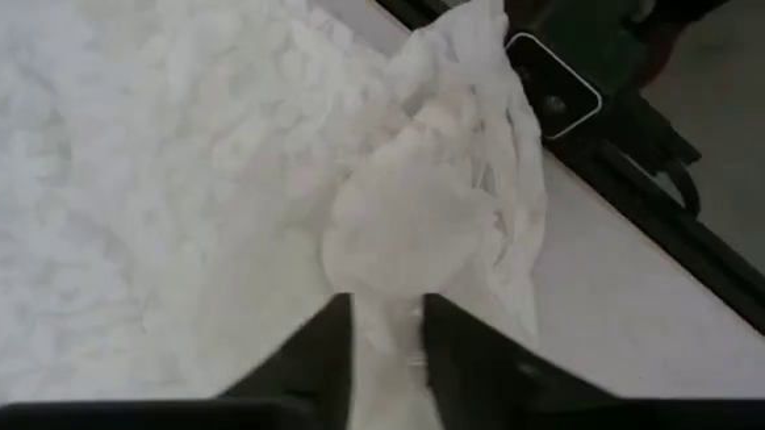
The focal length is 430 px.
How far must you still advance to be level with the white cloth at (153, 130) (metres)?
0.120 metres in the pointing direction.
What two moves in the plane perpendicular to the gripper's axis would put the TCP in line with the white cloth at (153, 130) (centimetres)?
It's 10.8 centimetres to the left and 3.5 centimetres up.
